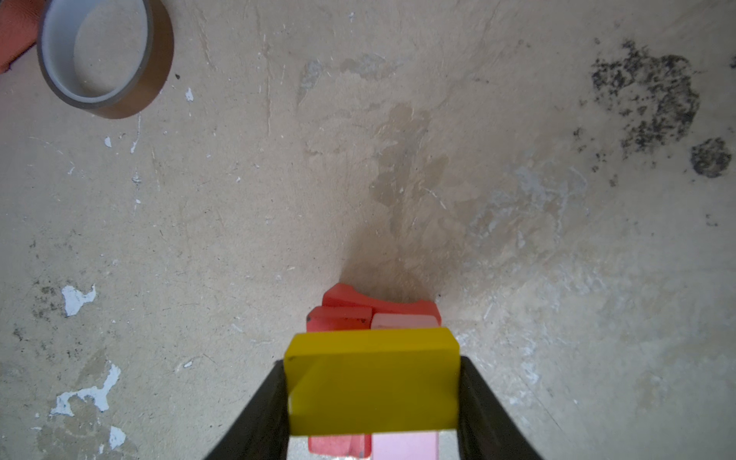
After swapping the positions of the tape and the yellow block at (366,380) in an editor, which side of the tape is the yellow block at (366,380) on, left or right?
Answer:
Left
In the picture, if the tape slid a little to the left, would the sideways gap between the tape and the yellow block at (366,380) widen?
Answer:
Yes
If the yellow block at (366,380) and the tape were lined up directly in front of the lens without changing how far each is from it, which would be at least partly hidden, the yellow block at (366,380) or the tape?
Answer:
The tape
